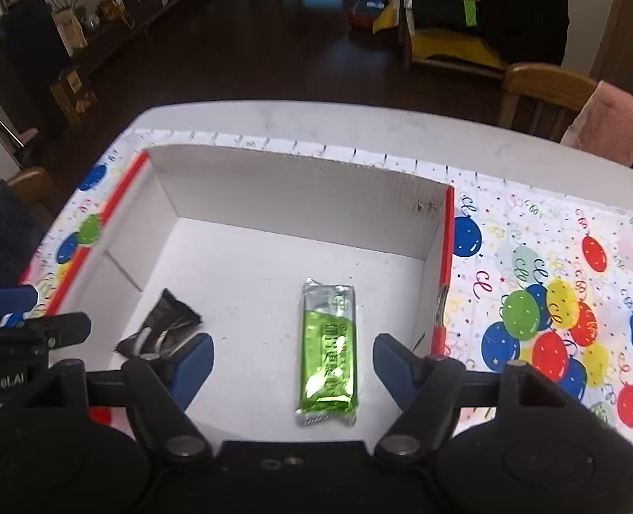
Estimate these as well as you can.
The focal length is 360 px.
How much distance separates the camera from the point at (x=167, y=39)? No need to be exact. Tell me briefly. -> 2.3 m from the camera.
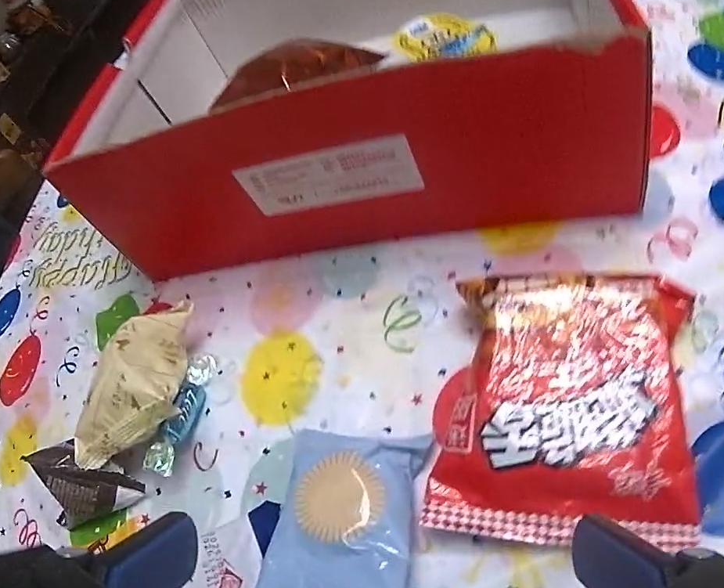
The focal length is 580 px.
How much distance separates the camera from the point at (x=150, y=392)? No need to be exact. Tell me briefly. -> 0.2 m from the camera.
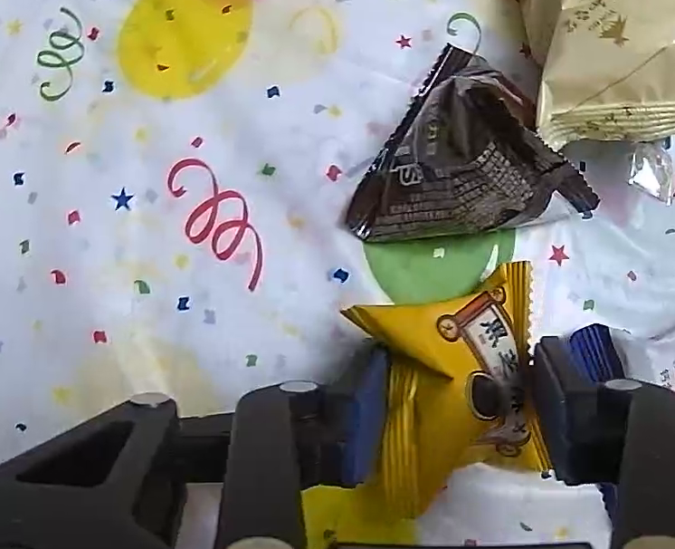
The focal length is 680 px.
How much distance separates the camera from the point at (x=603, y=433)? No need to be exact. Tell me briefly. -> 0.1 m from the camera.
